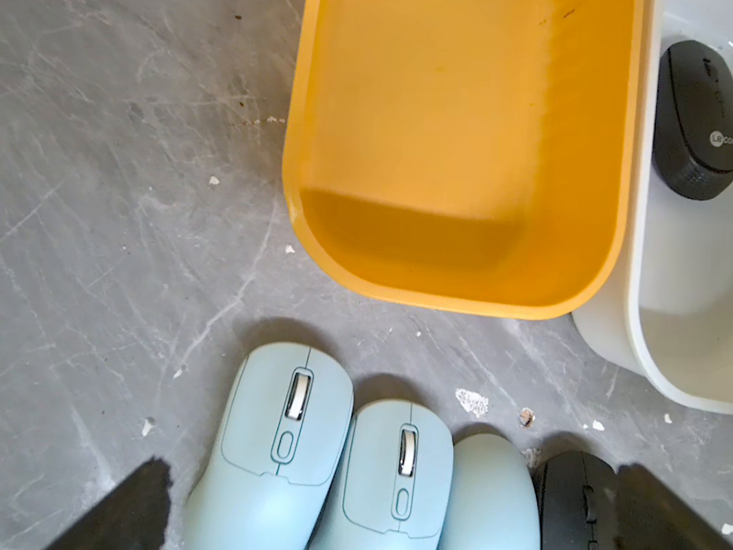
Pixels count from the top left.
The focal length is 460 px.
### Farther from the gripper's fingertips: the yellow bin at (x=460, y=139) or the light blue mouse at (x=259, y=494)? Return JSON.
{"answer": "yellow bin"}

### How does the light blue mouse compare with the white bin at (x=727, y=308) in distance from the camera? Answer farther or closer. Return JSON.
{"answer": "closer"}

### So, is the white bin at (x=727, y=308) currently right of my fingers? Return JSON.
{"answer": true}

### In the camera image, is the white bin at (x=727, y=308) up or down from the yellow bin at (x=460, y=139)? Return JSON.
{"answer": "down"}

